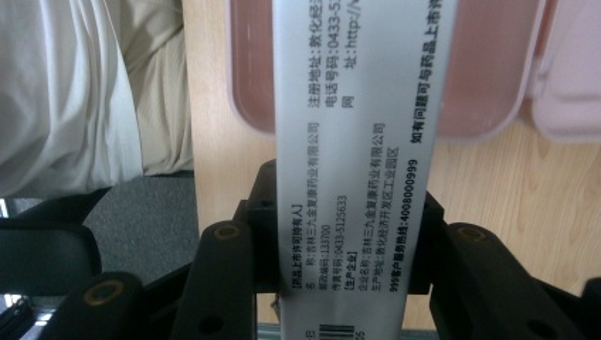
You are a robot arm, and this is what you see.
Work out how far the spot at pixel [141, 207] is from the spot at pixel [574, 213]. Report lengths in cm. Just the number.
106.1
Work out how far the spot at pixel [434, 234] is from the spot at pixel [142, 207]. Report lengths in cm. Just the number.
108.2
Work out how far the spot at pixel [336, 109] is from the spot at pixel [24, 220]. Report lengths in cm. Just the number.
42.9
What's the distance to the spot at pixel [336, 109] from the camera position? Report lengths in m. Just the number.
0.061
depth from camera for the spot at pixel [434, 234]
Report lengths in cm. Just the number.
7.8
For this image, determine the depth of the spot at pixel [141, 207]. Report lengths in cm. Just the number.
100.4
